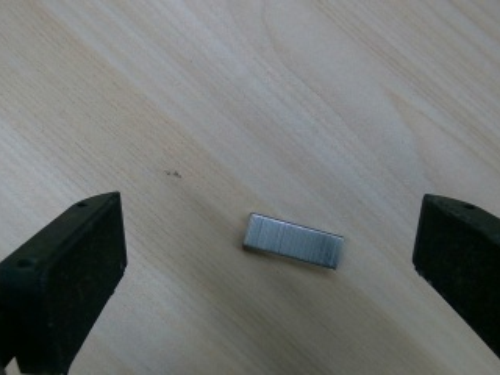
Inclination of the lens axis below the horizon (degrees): 83
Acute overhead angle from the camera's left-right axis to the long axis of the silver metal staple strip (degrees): 15
